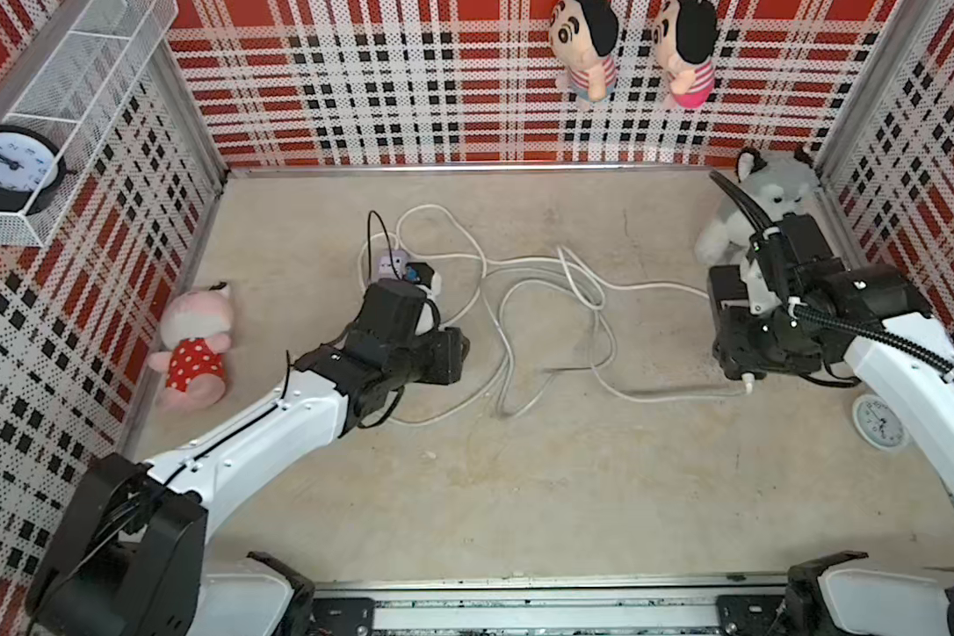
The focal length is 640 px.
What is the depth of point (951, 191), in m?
0.946
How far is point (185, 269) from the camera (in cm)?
115.4
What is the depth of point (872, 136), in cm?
114.4
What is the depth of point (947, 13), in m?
0.955
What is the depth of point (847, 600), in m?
0.613
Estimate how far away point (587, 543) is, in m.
0.818
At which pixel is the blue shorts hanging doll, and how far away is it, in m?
(583, 30), 0.926 m
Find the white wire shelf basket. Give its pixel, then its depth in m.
(119, 37), 0.804 m
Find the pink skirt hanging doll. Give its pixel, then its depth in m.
(685, 36), 0.942 m
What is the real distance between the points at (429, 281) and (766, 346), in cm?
39.4
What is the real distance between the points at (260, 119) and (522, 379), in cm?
68.1
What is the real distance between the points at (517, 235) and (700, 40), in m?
0.433
